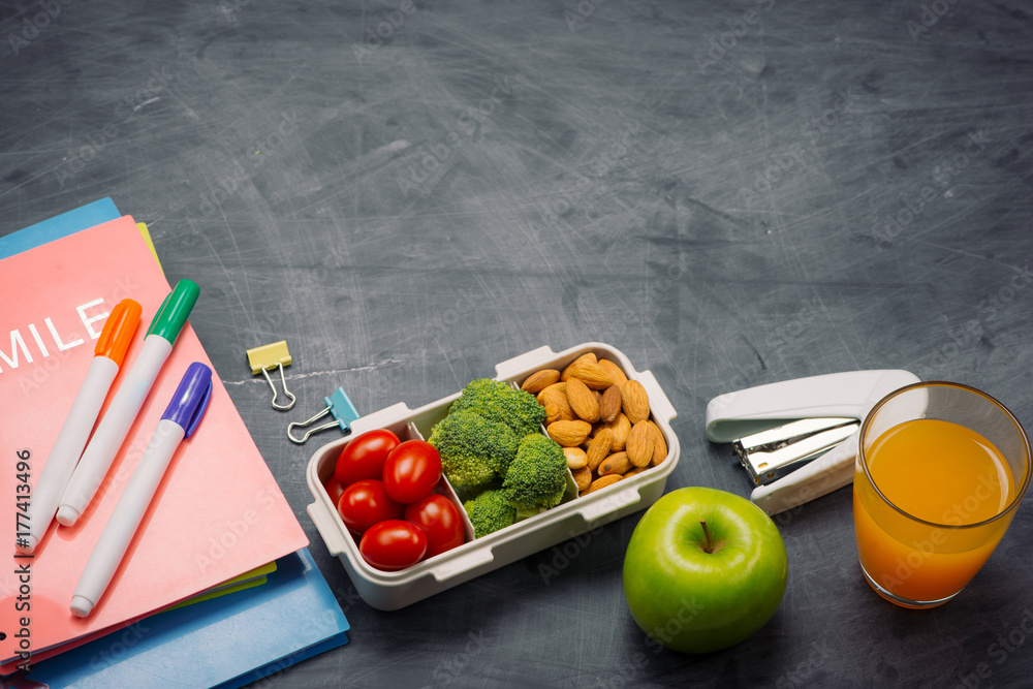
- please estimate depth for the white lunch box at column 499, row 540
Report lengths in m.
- about 0.62 metres
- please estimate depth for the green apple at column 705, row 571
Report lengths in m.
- about 0.59 metres
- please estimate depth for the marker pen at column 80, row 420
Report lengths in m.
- about 0.64 metres
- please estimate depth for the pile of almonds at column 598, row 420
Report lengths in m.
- about 0.66 metres
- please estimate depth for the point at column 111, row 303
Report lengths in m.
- about 0.70 metres
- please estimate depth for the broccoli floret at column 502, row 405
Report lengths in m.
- about 0.64 metres
